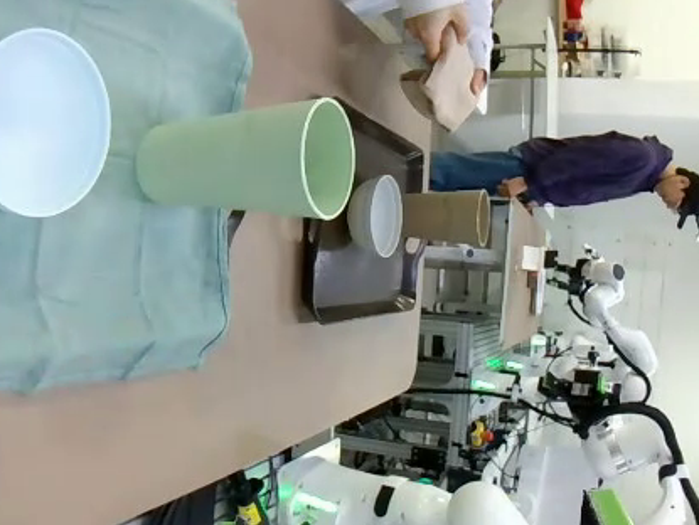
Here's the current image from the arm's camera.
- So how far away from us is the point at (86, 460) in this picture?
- 454 mm
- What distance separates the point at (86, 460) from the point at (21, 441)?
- 74 mm
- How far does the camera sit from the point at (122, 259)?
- 460 mm
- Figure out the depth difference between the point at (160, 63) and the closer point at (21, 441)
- 93 mm
